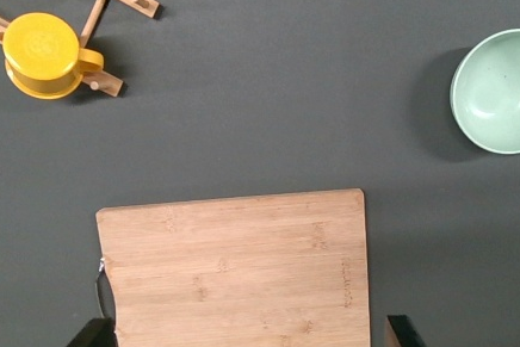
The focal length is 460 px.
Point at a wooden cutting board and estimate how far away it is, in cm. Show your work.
Pixel: (249, 285)
Opposite edges: (113, 295), (366, 276)
Size in the image = √((366 − 113)² + (295 − 276)²) = 254 px
Actual size ≈ 32.5 cm
Depth = focal length × actual size ÷ size in the image = 460 × 32.5 ÷ 254 = 58.9 cm
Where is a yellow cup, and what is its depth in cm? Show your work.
Pixel: (45, 60)
Opposite edges: (9, 25), (77, 86)
Size in the image = √((77 − 9)² + (86 − 25)²) = 91 px
Actual size ≈ 9.2 cm
Depth = focal length × actual size ÷ size in the image = 460 × 9.2 ÷ 91 = 46.5 cm
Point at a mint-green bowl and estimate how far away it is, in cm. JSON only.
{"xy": [512, 90], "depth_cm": 54.4}
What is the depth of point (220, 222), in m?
0.571
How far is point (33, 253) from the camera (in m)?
0.594
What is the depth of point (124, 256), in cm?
58.2
